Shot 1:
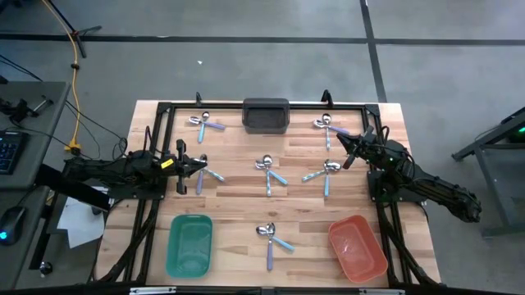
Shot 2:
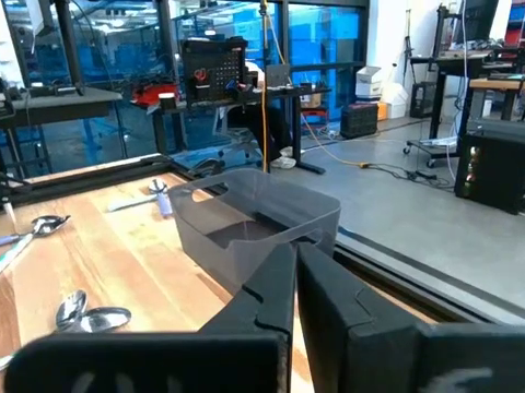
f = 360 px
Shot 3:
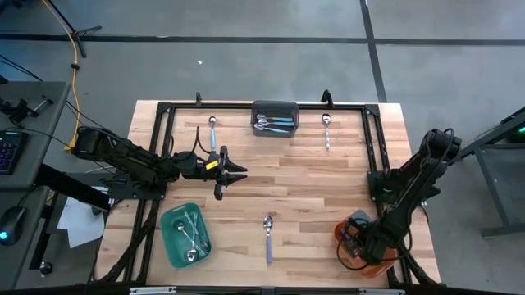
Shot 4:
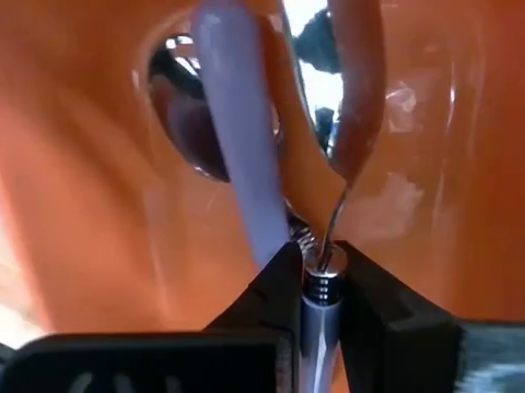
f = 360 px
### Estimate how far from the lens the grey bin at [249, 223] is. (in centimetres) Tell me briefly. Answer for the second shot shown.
Depth: 51.8 cm.

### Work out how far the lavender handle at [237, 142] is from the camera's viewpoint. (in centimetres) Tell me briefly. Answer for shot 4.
Approximately 11.1 cm.

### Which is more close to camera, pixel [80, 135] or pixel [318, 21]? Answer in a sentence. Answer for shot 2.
Pixel [80, 135] sits closer.

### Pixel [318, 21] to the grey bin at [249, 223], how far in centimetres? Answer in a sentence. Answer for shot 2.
My estimate is 502.6 cm.

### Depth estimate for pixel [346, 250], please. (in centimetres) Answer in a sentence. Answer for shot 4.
Its depth is about 9.5 cm.

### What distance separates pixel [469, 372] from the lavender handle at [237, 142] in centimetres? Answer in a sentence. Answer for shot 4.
The distance is about 8.8 cm.

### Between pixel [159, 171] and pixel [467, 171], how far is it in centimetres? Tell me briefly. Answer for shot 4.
Roughly 12.0 cm.

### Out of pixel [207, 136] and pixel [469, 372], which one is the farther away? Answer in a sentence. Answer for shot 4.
Pixel [207, 136] is farther.

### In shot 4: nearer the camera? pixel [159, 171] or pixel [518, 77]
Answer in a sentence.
It looks like pixel [518, 77] is nearer.

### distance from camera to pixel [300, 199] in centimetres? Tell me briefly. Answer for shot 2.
44.9 cm or so.

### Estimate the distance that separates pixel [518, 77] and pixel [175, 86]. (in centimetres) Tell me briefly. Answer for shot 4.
Somewhere around 11.6 cm.

